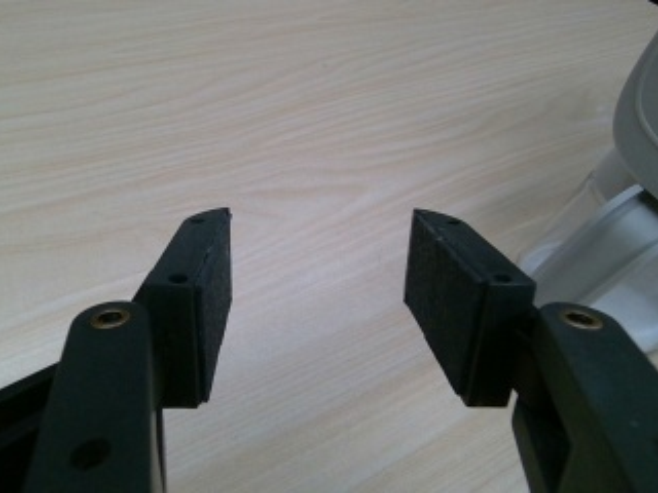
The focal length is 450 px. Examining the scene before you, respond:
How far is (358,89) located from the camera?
33.2cm

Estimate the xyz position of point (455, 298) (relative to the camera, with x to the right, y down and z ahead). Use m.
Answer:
(0.025, 0.011, 0.092)

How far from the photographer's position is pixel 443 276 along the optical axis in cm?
9.8

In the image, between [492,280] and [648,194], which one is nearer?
[492,280]

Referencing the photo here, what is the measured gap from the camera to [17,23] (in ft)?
1.017

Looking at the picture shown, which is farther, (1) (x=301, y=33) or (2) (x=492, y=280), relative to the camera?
(1) (x=301, y=33)

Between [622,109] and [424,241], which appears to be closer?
[424,241]

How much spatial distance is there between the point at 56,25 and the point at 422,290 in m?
0.352

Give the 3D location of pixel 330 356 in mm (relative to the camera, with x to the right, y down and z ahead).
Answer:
(0, 48, 197)

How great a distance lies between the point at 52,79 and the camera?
279mm

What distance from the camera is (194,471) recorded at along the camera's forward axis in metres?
0.159

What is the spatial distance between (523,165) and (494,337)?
10.15 inches

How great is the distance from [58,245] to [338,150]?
169mm

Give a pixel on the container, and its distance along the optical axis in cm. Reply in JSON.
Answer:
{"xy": [615, 268], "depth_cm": 16.1}

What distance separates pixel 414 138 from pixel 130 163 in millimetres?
183

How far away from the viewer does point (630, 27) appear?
499mm

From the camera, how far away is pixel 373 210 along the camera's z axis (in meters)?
0.258

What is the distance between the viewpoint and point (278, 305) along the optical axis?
208 millimetres
